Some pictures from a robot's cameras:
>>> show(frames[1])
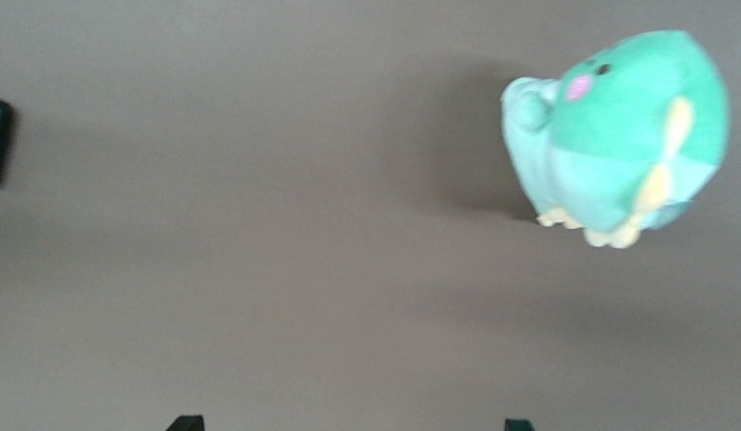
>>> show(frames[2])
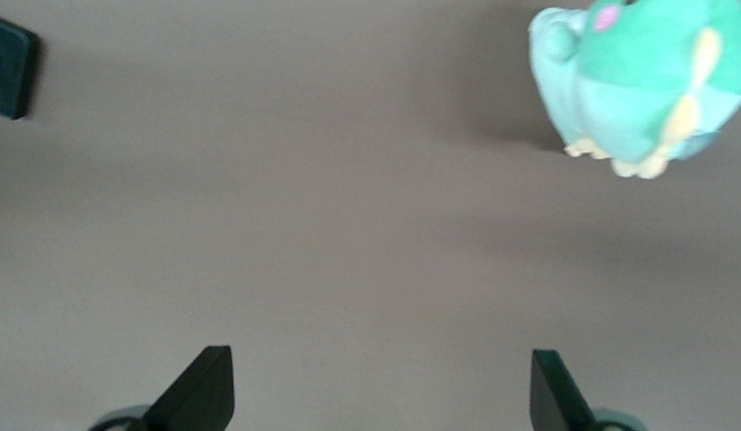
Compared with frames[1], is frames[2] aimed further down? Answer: yes
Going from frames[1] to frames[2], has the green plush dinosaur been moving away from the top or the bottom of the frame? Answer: the bottom
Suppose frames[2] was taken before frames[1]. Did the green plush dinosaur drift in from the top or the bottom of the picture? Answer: the top
